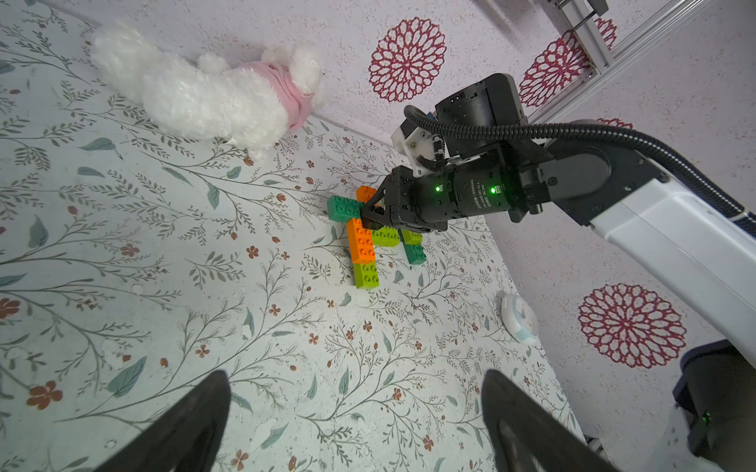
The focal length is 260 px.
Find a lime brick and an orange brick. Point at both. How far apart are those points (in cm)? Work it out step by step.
Lime brick: at (366, 272), depth ≈ 41.6 cm
Orange brick: at (360, 238), depth ≈ 41.5 cm
Difference in the image plane ≈ 5.1 cm
Depth difference = 41.6 − 41.5 = 0.1 cm
Distance = √(difference in the image plane² + depth difference²) = √(5.1² + 0.1²) = 5.1 cm
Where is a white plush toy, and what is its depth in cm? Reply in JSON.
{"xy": [245, 104], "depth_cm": 33.2}
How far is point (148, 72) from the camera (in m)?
0.27
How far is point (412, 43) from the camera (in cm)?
54.8
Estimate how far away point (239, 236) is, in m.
0.36
